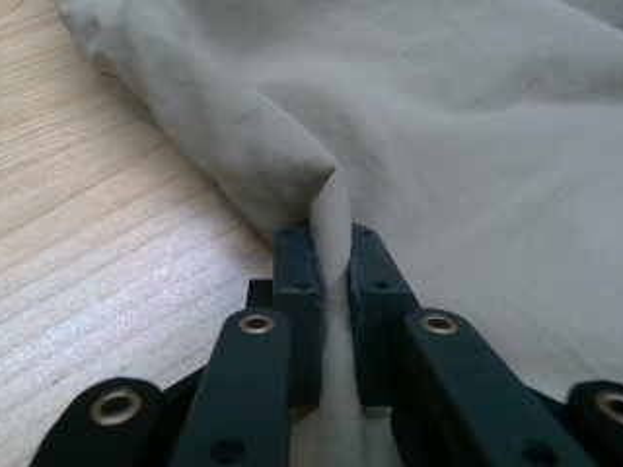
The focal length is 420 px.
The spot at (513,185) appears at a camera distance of 13 centimeters.
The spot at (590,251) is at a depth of 12 centimeters.
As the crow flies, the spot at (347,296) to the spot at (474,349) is 3 centimeters.
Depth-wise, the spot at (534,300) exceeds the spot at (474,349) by 4 centimeters.
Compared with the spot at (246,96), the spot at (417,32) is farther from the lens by 5 centimeters.
